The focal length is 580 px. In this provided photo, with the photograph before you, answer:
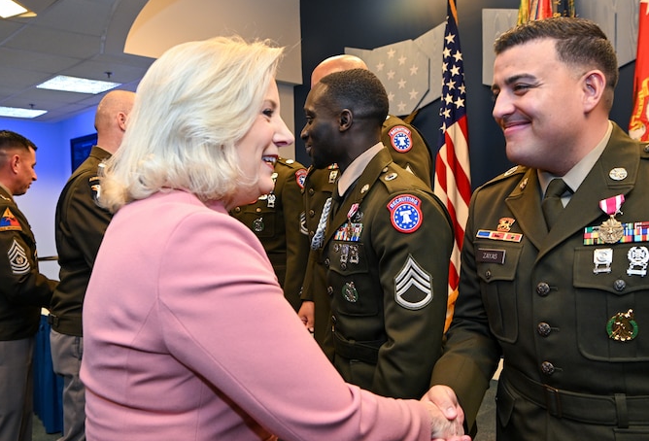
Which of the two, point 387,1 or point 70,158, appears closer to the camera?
point 387,1

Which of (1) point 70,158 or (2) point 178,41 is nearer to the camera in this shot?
(2) point 178,41

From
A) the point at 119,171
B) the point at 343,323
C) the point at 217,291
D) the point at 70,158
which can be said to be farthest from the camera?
the point at 70,158

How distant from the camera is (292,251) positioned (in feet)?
9.84

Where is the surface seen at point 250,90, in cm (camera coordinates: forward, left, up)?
(103, 13, 23)

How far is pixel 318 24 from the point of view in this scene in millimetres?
6233

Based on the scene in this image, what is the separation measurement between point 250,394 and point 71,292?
6.49 feet

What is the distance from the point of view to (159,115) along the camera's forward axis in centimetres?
101

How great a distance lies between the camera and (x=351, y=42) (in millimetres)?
5881

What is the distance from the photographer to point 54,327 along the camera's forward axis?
2606 mm

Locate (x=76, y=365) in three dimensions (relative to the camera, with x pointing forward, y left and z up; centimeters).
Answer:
(255, 110, -64)

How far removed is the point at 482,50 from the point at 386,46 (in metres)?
1.02

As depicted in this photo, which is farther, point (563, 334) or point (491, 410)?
point (491, 410)

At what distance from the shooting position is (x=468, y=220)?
1.52 m

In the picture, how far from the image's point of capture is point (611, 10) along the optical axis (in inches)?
154

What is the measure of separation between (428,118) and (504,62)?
13.0 ft

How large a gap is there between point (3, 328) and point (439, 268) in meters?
2.16

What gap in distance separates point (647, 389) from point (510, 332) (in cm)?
29

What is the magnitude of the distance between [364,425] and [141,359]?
0.37 metres

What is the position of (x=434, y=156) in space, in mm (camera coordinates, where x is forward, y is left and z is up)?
(5331, -1014, 584)

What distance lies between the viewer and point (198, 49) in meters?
1.04

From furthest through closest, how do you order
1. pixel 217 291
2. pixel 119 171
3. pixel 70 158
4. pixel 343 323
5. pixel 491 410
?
pixel 70 158 > pixel 491 410 > pixel 343 323 > pixel 119 171 > pixel 217 291

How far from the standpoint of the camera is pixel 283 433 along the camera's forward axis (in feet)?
2.83
